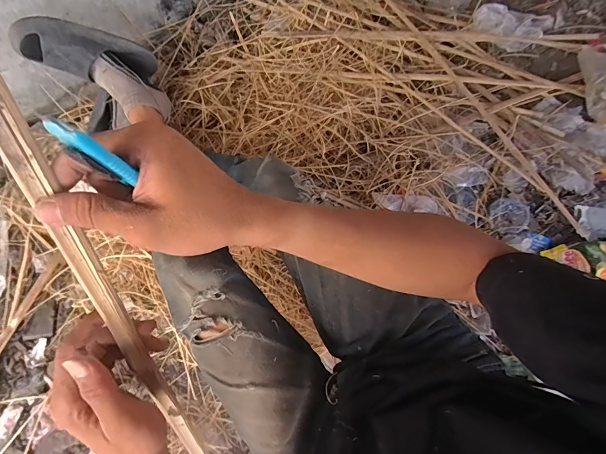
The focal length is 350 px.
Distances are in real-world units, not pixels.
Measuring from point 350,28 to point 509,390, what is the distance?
92.3cm

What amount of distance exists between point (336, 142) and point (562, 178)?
21.34 inches

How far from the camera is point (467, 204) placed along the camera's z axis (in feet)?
2.83

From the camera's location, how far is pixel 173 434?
73.2cm

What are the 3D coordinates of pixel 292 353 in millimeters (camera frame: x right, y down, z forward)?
(-16, 191, 535)

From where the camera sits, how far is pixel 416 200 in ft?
2.79

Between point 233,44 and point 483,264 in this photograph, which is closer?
point 483,264

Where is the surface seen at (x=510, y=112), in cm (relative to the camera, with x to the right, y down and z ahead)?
(52.0, -28.7, 89.5)

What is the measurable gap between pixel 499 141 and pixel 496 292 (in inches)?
28.09

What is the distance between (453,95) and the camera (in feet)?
3.10

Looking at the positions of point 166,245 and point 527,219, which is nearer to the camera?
point 166,245

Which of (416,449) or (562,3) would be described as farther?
(562,3)

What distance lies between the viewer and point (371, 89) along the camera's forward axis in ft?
3.07

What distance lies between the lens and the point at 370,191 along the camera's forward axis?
2.822 ft

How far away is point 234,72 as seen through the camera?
97.2 cm

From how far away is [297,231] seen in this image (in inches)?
10.39

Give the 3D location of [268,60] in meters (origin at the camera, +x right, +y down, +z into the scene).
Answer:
(-0.094, -0.459, 0.976)

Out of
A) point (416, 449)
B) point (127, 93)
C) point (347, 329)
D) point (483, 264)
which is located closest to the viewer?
point (483, 264)

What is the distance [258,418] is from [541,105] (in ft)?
3.14

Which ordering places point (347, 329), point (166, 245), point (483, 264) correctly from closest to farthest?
point (166, 245) → point (483, 264) → point (347, 329)

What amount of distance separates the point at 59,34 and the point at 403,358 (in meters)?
0.87

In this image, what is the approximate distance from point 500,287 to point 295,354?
328 mm

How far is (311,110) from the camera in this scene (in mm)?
892
